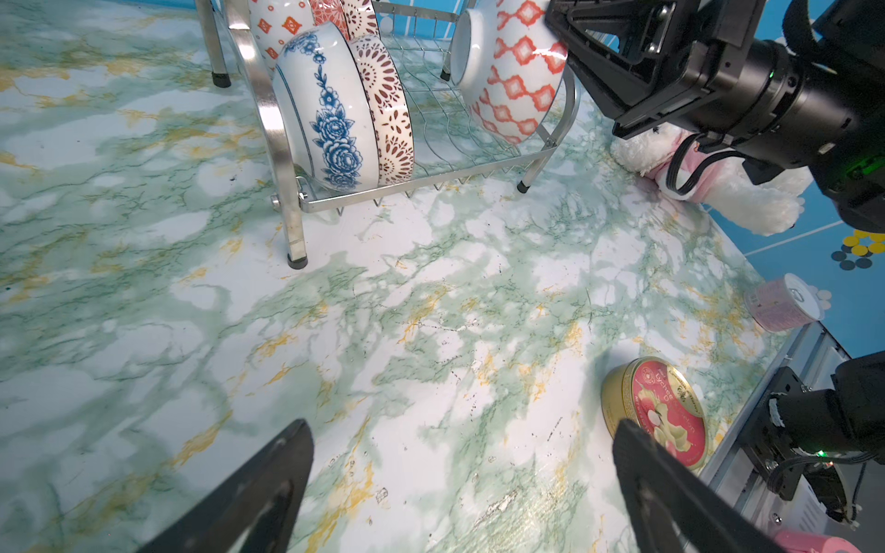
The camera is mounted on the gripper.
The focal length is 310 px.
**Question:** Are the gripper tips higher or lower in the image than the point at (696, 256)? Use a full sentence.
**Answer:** In the image, the gripper tips appear lower than the point at (696, 256).

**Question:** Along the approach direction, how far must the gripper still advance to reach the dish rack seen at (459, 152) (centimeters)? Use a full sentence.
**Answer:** Depth-wise, along the approach, the dish rack seen at (459, 152) lies in front of the fingers by 40.1cm.

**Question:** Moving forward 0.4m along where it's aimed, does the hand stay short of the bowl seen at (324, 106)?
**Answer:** No.

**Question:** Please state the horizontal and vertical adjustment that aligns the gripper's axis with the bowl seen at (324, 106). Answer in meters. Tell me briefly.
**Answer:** You'd move 0.086m to the left and 0.081m up.

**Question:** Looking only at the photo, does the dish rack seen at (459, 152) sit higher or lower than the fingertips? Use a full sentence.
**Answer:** In the photo, the dish rack seen at (459, 152) appears higher than the fingertips.

